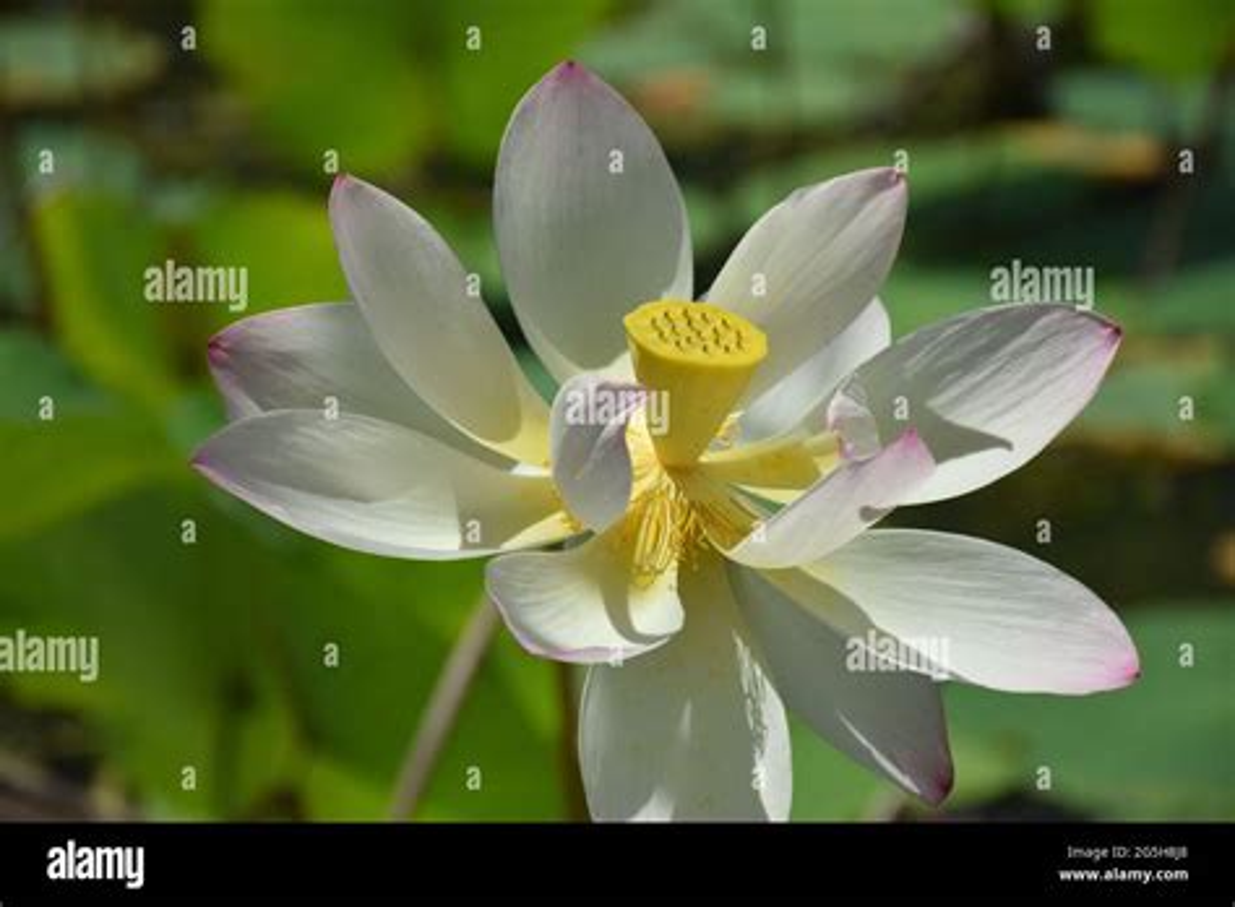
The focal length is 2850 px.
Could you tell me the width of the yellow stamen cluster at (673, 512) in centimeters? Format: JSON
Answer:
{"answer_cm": 3.2}
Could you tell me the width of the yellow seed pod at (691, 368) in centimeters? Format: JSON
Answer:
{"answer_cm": 2.4}
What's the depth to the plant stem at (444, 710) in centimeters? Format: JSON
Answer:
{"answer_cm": 61.4}
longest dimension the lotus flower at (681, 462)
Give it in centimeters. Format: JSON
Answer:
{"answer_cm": 19.0}
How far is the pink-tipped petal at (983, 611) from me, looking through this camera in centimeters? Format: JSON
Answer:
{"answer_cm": 55.5}
